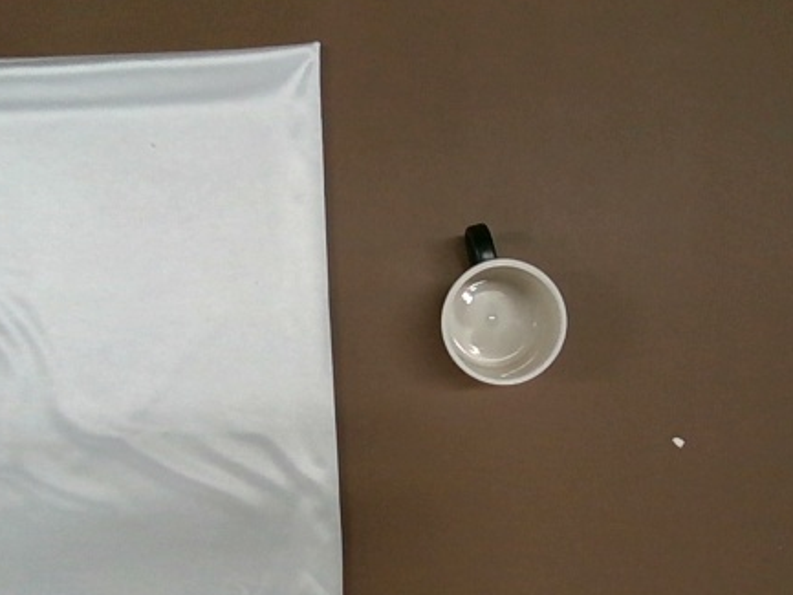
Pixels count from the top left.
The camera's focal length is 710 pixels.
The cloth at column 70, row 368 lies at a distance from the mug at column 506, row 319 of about 15.4 inches.
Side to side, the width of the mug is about 4.0 inches.
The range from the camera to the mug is 24.1 inches.
